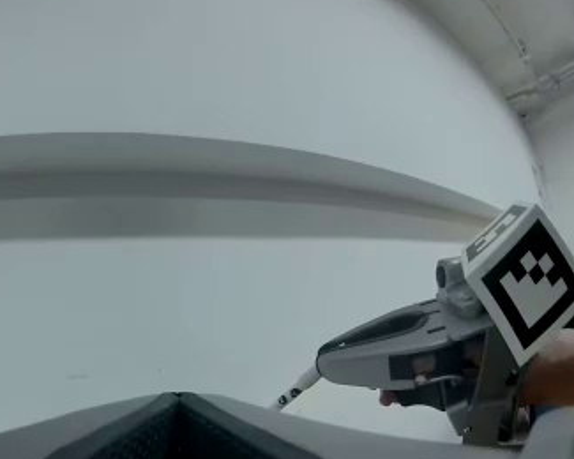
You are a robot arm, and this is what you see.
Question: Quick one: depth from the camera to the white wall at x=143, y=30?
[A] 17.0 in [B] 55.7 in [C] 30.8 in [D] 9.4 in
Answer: [A] 17.0 in

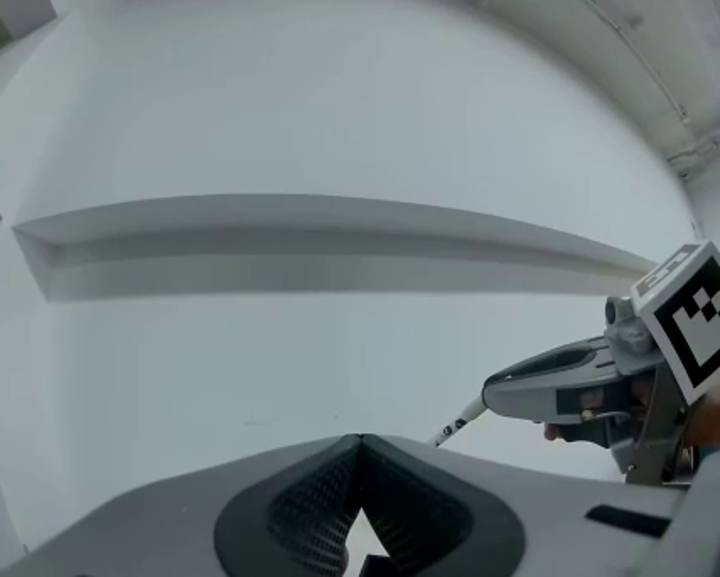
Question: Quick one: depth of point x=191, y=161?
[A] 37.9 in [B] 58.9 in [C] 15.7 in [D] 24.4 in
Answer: [C] 15.7 in

